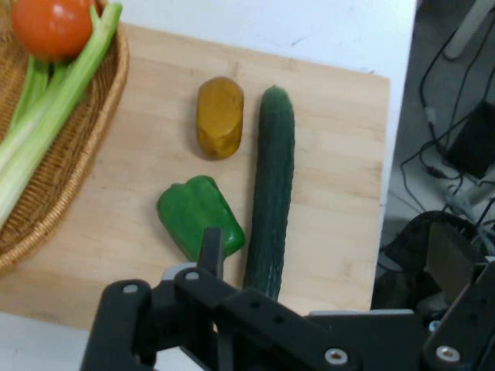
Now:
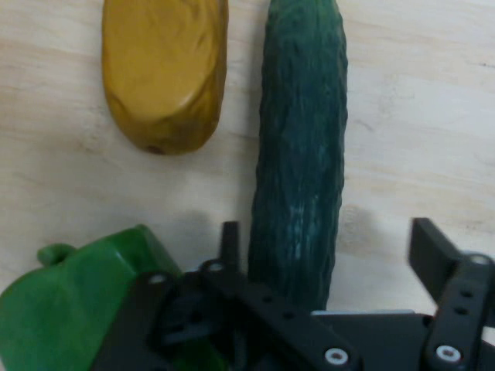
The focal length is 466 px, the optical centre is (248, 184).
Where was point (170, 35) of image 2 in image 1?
[224, 107]
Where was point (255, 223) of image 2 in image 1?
[256, 183]
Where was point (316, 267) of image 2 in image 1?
[282, 197]
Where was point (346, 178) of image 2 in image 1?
[296, 173]
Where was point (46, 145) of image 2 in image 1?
[162, 156]
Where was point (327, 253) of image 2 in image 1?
[287, 193]
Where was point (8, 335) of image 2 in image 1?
[166, 208]
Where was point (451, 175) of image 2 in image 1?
[343, 173]
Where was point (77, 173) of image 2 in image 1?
[176, 168]
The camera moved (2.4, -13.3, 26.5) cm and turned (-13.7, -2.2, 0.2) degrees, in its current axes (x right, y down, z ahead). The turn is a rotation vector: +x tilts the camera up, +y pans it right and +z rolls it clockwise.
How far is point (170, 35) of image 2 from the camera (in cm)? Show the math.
Match in image 1: (224, 107)
Lens distortion: small
Without the rotation = (224, 107) rotated by (13.7, 2.2, -0.2) degrees = (240, -14)
Shift in x = 240 - 170 = 70 px
Pixels from centre = 240 - 248 = -8 px
Depth = (focal length · move right - pixels from centre · move ahead) / shift = (466 · 2.4 - (-8) · 26.5) / 70 = (1118.4 - (-212)) / 70 = 1330.4 / 70 = 19.0 cm
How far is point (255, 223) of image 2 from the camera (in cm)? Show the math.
Match in image 1: (256, 183)
Lens distortion: small
Without the rotation = (256, 183) rotated by (13.7, 2.2, -0.2) degrees = (274, 69)
Shift in y = 69 - 223 = -154 px
Pixels from centre = 69 - 184 = -115 px
Depth = (focal length · move down - pixels from centre · move ahead) / shift = (466 · (-13.3) - (-115) · 26.5) / (-154) = (-6197.8 - (-3047.5)) / (-154) = -3150.3 / (-154) = 20.5 cm
